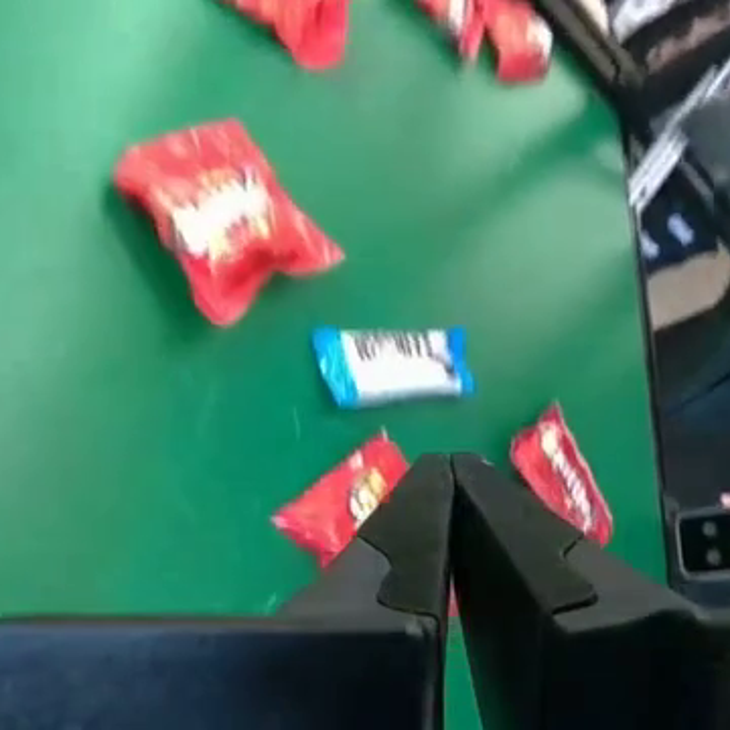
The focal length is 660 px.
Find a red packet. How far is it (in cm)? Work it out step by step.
Pixel: (238, 234)
Endpoints: (172, 134), (269, 279)
Size in pixels = √((269 - 172)² + (279 - 134)²) = 174 px
True size ≈ 6.5 cm
Distance = focal length · true size / size in pixels = 660 · 6.5 / 174 = 24.7 cm
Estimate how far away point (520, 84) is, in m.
0.496
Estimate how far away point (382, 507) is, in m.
0.083
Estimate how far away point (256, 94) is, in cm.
29.0
